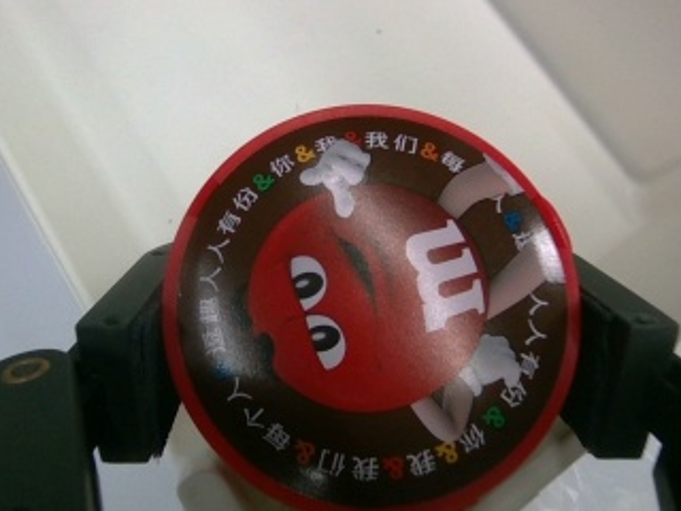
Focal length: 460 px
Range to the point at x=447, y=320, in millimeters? approximately 73 millimeters
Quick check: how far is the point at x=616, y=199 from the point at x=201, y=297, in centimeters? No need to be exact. approximately 17 centimeters
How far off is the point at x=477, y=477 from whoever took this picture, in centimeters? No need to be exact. approximately 7 centimeters
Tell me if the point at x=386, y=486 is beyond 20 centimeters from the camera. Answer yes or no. no
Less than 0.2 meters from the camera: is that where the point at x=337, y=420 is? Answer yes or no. yes
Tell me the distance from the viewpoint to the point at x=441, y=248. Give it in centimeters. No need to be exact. approximately 8 centimeters
